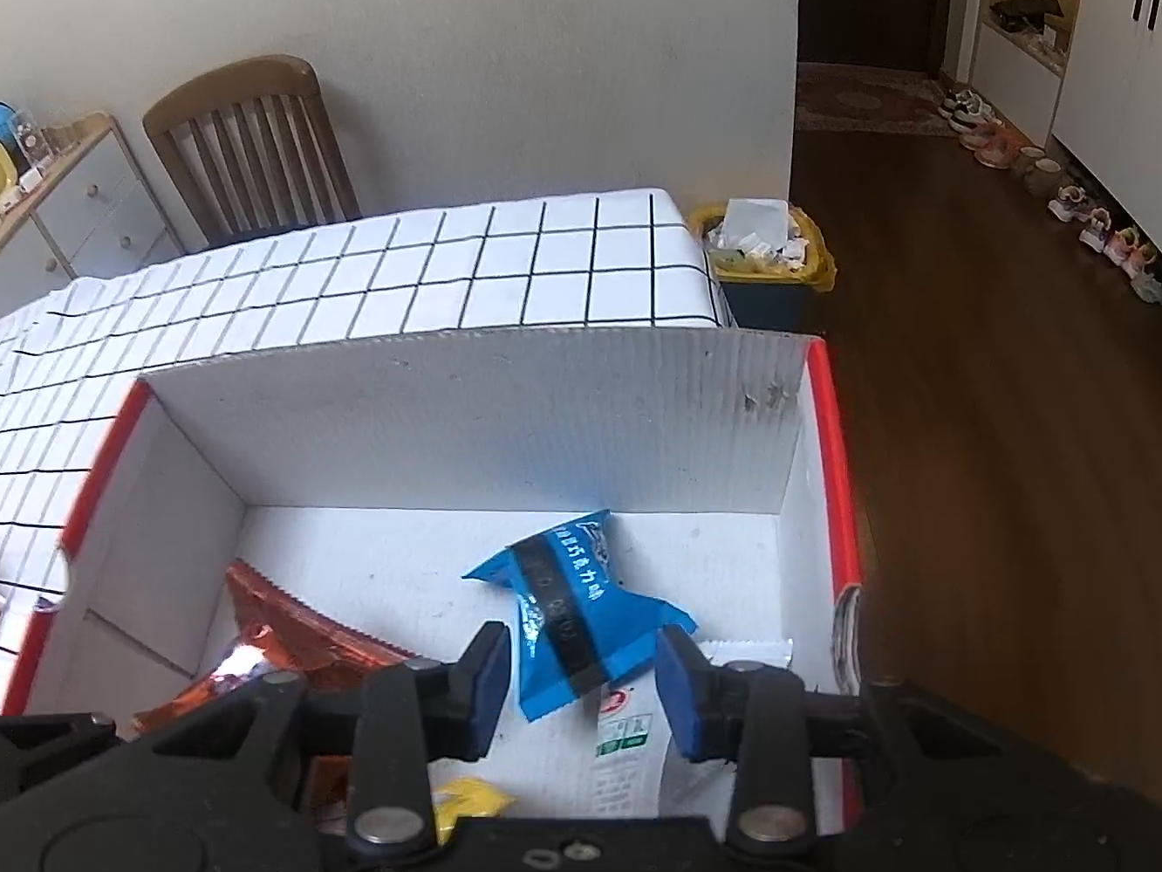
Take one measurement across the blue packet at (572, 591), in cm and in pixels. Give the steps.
True span ≈ 5.9 cm
Opposite edges: (543, 531), (615, 680)
Span in the image = sqrt((615 - 543)^2 + (680 - 531)^2) = 165 px
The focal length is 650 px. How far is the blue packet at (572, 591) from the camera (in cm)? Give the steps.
Depth = focal length * true span / span in the image = 650 * 5.9 / 165 = 23.2 cm
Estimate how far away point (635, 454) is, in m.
0.247
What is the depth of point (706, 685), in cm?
9.7
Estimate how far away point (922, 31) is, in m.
1.877
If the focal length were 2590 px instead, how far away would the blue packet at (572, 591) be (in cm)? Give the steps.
Depth = focal length * true span / span in the image = 2590 * 5.9 / 165 = 92.6 cm
